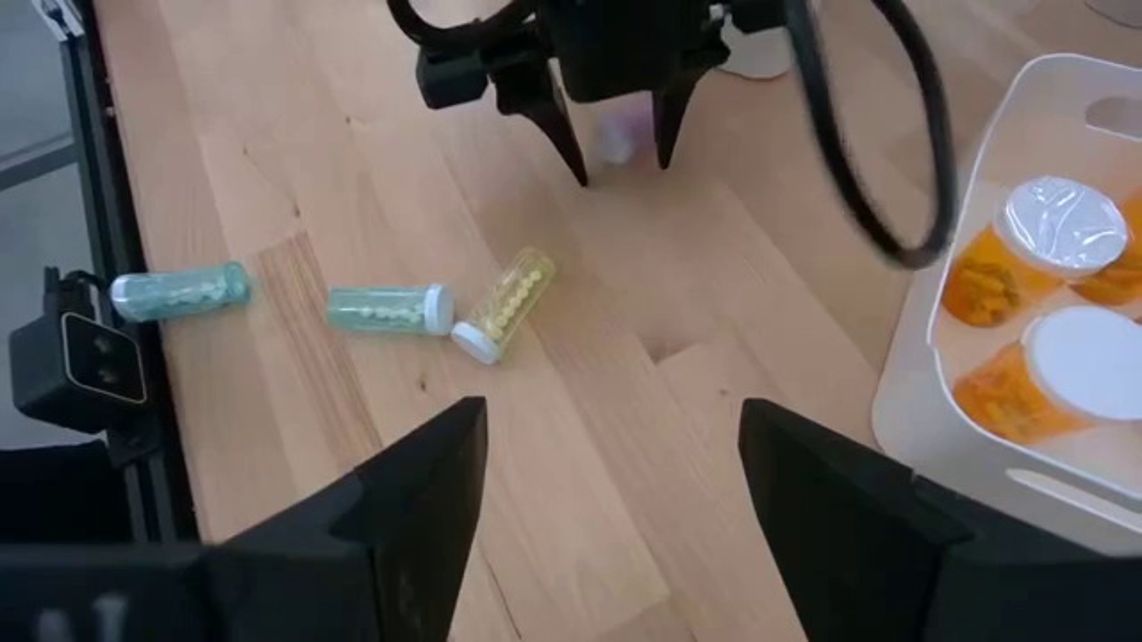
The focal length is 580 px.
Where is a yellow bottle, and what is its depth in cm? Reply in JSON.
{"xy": [1053, 238], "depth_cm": 23.8}
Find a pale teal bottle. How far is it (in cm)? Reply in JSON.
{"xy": [156, 295], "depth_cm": 31.3}
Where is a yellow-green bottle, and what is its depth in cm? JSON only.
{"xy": [482, 332], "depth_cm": 28.9}
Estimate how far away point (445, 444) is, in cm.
8.0
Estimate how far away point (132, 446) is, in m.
0.29
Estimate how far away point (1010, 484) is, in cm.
22.2
